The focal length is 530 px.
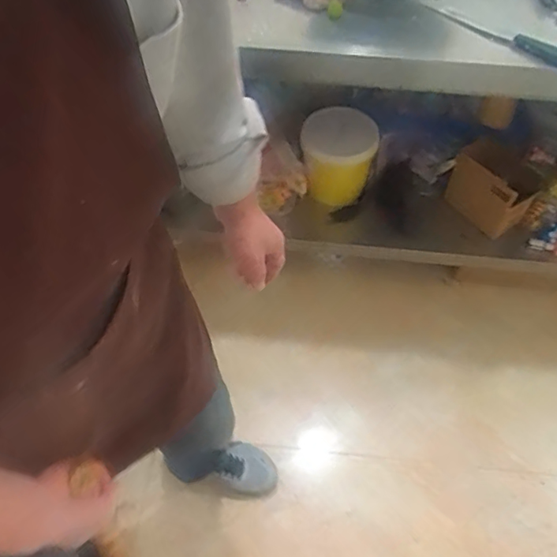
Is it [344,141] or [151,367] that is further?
[344,141]

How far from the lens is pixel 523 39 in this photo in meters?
0.92

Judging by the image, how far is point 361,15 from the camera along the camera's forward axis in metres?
0.97

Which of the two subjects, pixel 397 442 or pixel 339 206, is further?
pixel 339 206

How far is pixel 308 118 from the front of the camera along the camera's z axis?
1430mm

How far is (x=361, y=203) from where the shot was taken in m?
1.49

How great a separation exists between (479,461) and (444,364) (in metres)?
0.26

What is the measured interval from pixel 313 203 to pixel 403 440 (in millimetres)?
666

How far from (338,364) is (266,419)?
247 millimetres

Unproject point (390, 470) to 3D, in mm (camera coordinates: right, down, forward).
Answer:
(272, 468, 1288)

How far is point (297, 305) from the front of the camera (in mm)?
1521

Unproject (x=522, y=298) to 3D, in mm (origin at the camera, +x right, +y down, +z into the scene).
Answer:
(697, 57, 1507)

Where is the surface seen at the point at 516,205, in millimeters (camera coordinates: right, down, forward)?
(583, -179, 1294)

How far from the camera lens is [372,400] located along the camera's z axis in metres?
1.39

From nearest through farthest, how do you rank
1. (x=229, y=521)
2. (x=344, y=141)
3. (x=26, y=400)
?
(x=26, y=400), (x=229, y=521), (x=344, y=141)

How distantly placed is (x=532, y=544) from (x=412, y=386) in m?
0.43

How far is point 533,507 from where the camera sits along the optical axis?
1.22 m

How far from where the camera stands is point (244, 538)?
118.6 centimetres

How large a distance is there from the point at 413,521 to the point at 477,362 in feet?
1.49

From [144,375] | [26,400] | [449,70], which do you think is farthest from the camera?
[449,70]

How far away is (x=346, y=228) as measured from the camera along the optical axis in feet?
4.76

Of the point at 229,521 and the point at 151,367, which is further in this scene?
the point at 229,521

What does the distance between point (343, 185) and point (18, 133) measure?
4.042 feet
